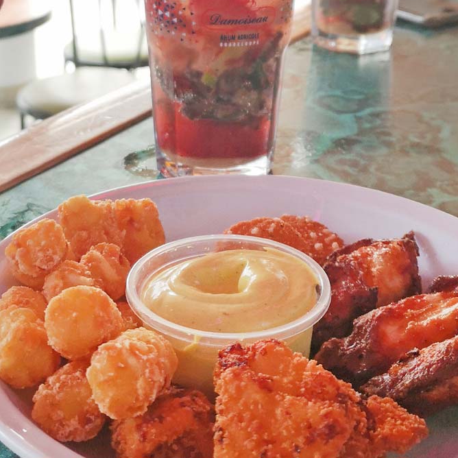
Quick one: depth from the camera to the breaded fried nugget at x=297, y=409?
369 mm.
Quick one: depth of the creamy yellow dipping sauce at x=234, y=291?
453 mm.
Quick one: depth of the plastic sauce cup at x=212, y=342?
410 mm.
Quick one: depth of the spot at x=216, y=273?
457 mm.
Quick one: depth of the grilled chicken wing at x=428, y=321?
423 mm.
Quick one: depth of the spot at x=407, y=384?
396 mm.
